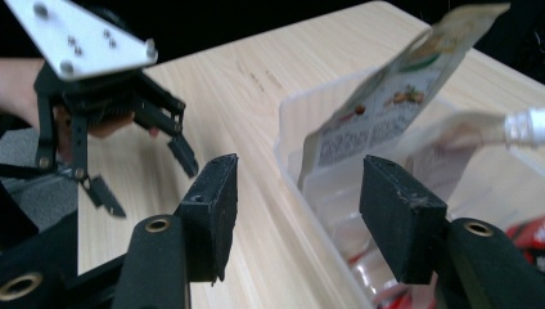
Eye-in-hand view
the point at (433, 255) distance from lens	0.07 m
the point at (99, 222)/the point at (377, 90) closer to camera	The point at (377, 90)
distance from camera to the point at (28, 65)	0.22 m
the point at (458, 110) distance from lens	0.23 m
